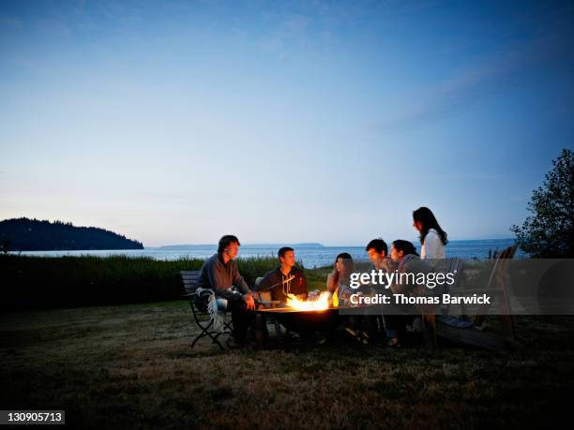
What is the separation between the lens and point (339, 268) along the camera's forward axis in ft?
20.1

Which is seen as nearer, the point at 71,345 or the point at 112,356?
the point at 112,356

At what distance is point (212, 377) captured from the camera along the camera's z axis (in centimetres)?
425

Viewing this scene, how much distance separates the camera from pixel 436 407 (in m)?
3.17

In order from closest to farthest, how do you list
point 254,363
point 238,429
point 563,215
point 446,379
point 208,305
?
1. point 238,429
2. point 446,379
3. point 254,363
4. point 208,305
5. point 563,215

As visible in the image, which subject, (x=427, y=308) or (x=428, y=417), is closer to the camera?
(x=428, y=417)

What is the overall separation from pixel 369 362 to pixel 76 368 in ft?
12.1

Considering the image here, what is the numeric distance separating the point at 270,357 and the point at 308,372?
91 cm

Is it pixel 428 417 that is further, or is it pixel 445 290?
pixel 445 290

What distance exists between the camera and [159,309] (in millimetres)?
10969

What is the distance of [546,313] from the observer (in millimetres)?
7746

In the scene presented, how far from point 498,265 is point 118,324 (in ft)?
25.6

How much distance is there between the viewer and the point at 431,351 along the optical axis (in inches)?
201

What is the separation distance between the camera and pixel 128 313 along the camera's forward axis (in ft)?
34.2

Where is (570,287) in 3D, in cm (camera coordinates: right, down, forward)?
(619, 157, 816)

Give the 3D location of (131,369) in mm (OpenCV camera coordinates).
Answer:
(-1929, 1923, 4652)

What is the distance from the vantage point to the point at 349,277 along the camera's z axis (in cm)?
617

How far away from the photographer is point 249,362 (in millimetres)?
4871

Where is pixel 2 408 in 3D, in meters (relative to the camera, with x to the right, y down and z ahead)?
(-2.55, 1.74, 3.36)

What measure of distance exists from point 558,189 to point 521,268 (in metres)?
3.59

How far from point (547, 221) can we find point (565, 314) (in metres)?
6.13

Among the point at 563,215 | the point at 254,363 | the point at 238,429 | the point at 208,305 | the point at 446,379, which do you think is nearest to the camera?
the point at 238,429

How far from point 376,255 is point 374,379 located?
2443 millimetres
